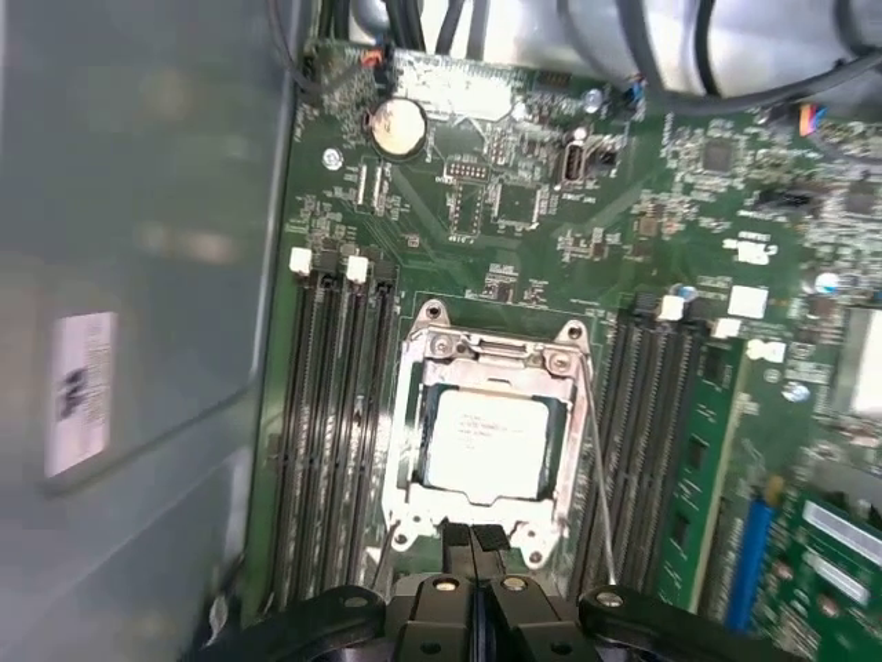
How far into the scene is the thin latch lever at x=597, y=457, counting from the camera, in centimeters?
About 22.1 centimeters.
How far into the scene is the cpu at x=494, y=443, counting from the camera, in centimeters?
About 21.5 centimeters.
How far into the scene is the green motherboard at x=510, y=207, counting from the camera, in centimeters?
About 21.3 centimeters.
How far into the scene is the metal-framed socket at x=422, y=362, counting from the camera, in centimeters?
About 21.7 centimeters.
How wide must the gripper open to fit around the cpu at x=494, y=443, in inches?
About 1.8 inches, judging by the image.
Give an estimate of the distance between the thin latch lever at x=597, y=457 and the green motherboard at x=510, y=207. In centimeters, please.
Close to 10.6 centimeters.
